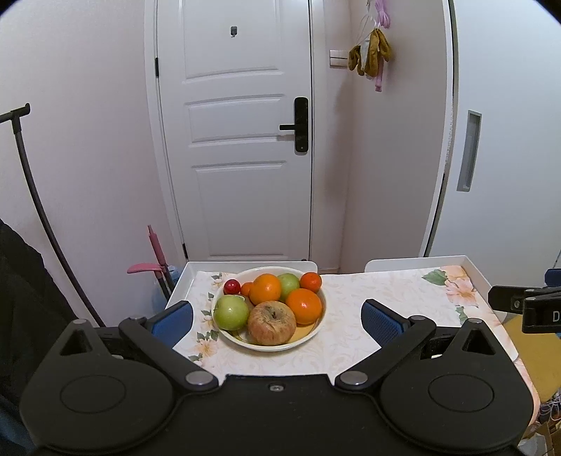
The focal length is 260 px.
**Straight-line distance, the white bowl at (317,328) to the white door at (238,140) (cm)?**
About 107.5 cm

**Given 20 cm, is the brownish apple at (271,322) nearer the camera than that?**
No

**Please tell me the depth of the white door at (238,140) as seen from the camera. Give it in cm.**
About 121.1 cm

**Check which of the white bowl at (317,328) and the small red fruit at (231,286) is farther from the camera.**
The small red fruit

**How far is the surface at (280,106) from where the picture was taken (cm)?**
About 112.3 cm

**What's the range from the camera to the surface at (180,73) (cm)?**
About 102.1 cm

